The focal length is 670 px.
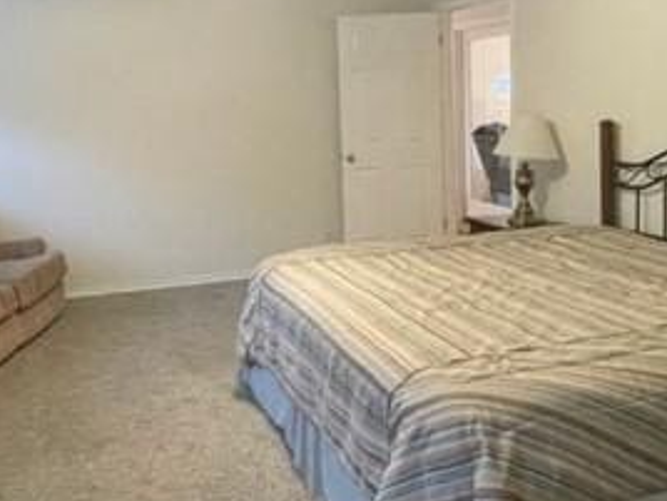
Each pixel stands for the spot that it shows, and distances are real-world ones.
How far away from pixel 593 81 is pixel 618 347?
7.87 ft

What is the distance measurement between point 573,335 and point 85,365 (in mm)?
2568

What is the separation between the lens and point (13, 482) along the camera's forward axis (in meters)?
2.68

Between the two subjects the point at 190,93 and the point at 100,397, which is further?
the point at 190,93

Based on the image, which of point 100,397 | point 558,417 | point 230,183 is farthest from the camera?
point 230,183

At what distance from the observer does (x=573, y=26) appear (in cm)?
422

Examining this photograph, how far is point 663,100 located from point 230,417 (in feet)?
9.01

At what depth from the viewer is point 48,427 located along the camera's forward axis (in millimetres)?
3086

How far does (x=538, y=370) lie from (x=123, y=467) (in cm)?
169

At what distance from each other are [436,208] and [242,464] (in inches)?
128

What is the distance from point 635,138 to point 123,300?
11.3ft

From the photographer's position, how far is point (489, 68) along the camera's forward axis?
252 inches

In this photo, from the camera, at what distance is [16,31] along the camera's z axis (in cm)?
428

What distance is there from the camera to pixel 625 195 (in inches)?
165

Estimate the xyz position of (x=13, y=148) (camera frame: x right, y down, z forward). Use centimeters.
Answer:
(-231, -72, 447)

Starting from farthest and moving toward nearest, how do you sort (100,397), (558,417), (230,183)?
(230,183) > (100,397) > (558,417)

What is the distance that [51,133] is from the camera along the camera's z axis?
4551 millimetres

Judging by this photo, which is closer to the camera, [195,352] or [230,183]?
[195,352]

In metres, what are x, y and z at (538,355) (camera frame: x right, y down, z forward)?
(0.57, 0.28, 2.21)

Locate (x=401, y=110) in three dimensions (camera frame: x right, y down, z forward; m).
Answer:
(0.50, -1.13, 5.38)

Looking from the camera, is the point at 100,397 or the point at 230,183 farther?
the point at 230,183

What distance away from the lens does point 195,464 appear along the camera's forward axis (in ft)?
9.45

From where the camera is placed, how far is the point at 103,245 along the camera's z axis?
4894 millimetres
